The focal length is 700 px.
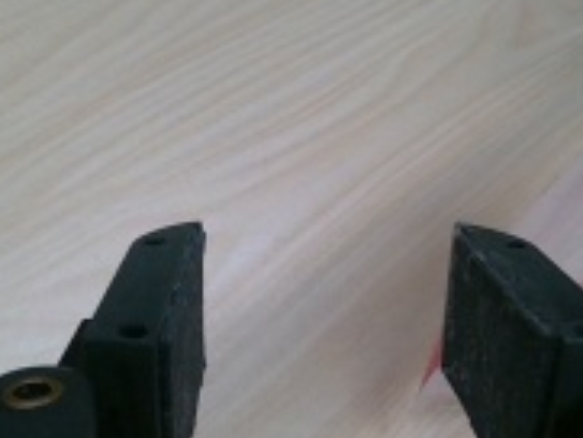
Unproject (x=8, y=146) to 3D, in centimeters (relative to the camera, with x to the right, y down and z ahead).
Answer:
(-10.6, -2.7, 26.4)

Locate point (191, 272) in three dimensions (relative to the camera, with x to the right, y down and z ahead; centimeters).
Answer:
(-1.5, 0.8, 10.8)

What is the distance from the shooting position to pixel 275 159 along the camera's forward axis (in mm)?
287

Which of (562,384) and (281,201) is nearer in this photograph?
(562,384)

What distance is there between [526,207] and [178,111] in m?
0.151

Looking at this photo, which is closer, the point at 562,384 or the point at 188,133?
the point at 562,384

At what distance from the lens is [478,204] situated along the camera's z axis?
11.57 inches

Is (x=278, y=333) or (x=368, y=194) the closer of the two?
(x=278, y=333)

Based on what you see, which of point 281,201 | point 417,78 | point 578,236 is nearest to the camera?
point 578,236

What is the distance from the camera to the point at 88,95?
289mm

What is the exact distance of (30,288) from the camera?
0.748 feet

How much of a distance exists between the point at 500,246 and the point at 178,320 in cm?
5.0

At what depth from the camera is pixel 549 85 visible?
1.172 ft

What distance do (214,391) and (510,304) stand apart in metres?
0.146

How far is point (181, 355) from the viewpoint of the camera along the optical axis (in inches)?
3.57

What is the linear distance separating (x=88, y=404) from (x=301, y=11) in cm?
30.8

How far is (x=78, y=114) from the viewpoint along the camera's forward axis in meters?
0.281

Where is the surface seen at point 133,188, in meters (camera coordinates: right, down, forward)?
(-0.059, -0.011, 0.263)

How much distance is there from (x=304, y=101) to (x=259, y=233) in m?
0.078

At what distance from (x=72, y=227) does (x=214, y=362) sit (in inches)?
2.82

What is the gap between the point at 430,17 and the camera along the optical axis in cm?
37.2

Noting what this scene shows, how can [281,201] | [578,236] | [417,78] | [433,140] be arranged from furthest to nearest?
[417,78] → [433,140] → [281,201] → [578,236]

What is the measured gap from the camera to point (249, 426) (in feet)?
0.697
